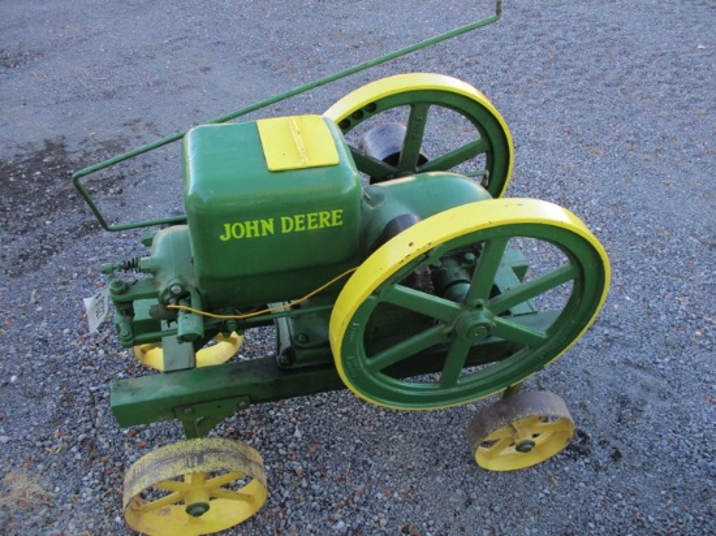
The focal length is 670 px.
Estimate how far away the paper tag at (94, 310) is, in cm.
218.6
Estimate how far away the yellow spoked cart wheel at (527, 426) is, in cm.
246.3
